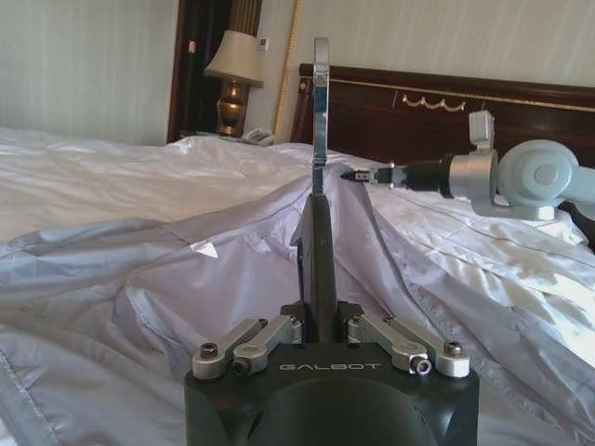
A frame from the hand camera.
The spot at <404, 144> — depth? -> 210.2 centimetres
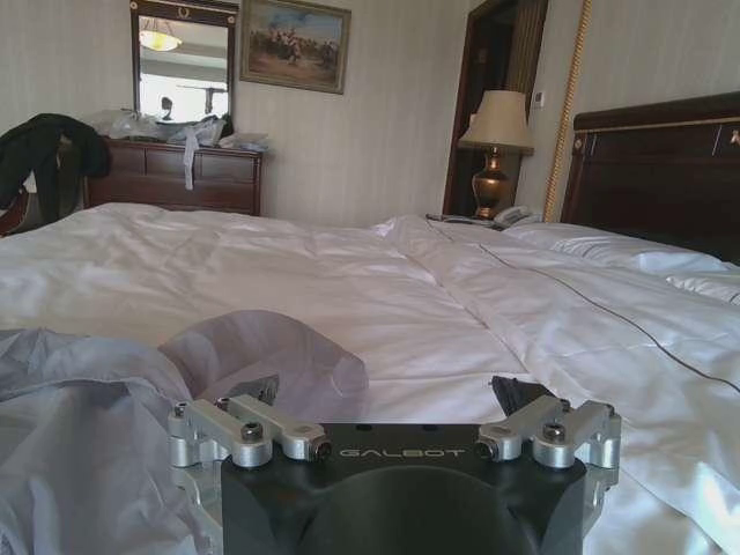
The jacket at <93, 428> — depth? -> 29.0 centimetres
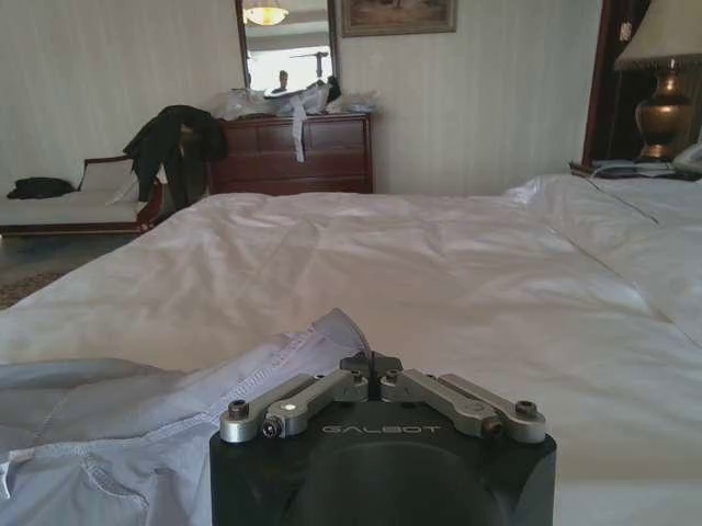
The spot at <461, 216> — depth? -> 121.2 centimetres
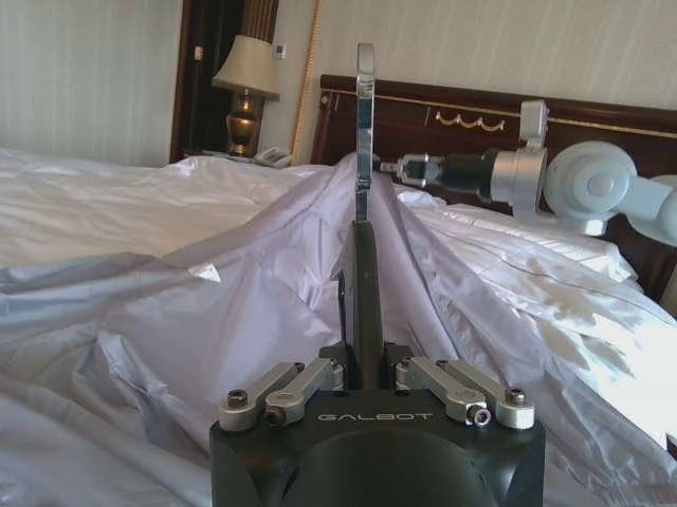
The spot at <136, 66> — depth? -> 336.2 centimetres
